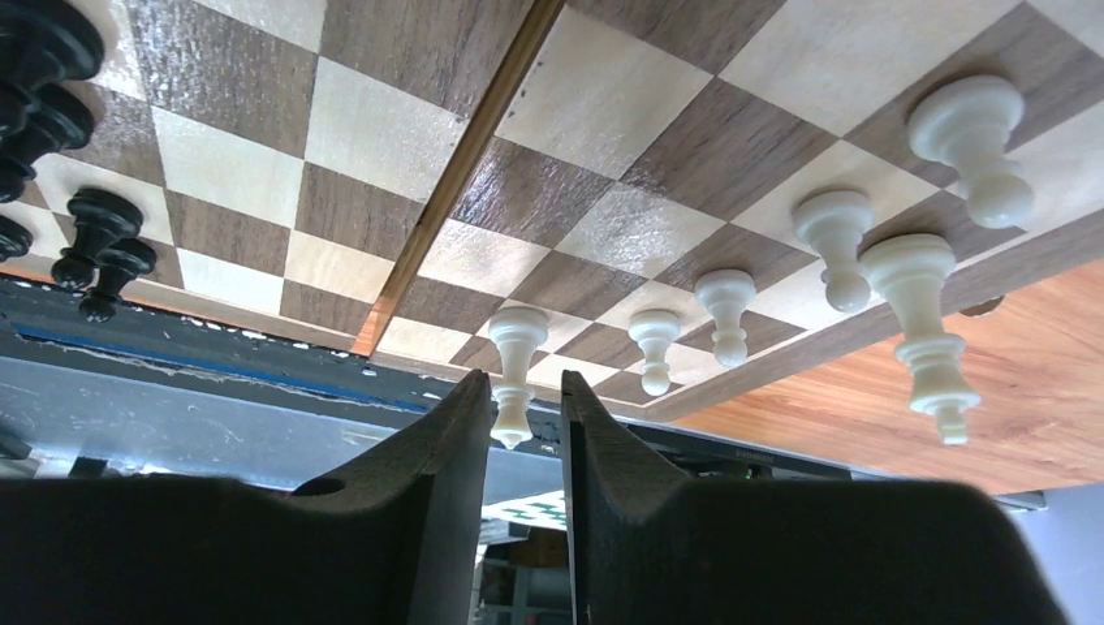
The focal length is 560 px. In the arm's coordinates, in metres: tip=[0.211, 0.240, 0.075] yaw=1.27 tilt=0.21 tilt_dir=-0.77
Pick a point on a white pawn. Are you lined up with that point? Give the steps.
White pawn: pixel (833, 215)
Spot straight below the gripper: (535, 291)
Error right in the picture ≈ 0.063 m
Error up in the picture ≈ 0.049 m
Picture right, in the arm's axes = (cos(yaw), sin(yaw)) = (cos(1.27), sin(1.27)) = (0.296, 0.955)
Picture up, in the arm's axes = (-sin(yaw), cos(yaw)) = (-0.955, 0.296)
Move = error right × picture right + error up × picture up = 0.063 × (0.296, 0.955) + 0.049 × (-0.955, 0.296) = (-0.028, 0.075) m
New position = tip + move = (0.211, 0.240) + (-0.028, 0.075) = (0.183, 0.315) m
Distance to move = √((-0.028)² + 0.075²) = 0.080 m
Lined up (within 0.02 m)? 0.080 ≥ 0.02, so no
